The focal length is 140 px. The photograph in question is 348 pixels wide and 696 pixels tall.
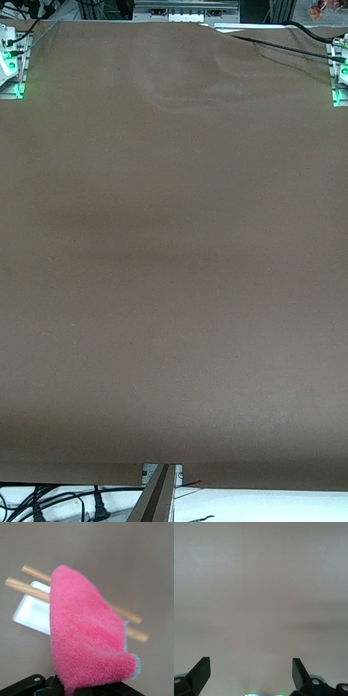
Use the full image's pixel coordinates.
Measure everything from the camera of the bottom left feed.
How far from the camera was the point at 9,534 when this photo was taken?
344 mm

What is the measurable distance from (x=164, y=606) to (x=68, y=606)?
1.245ft

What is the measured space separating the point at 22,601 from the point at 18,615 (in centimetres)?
3.3

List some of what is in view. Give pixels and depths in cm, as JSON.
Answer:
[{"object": "rods", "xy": [32, 571], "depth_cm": 23.2}, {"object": "towel", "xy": [83, 635], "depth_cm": 12.1}]

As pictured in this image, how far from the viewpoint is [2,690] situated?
0.313 feet

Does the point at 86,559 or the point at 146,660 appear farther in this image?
the point at 86,559

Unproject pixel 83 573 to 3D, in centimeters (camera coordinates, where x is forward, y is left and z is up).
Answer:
(37.5, 0.8, 9.4)

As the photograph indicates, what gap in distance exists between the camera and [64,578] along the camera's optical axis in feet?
0.572

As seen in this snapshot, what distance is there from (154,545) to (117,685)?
517 mm

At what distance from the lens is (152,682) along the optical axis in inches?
13.69

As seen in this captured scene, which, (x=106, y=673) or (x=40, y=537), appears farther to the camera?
(x=40, y=537)

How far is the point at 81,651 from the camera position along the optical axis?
10.3 centimetres

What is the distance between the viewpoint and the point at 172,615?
425mm

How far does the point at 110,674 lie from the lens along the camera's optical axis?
0.094 meters

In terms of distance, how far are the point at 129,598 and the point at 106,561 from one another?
12.4cm

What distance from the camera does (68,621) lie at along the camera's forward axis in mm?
126

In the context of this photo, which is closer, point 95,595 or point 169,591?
point 95,595

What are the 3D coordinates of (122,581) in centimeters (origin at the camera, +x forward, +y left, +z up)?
(40.4, -10.0, 7.9)
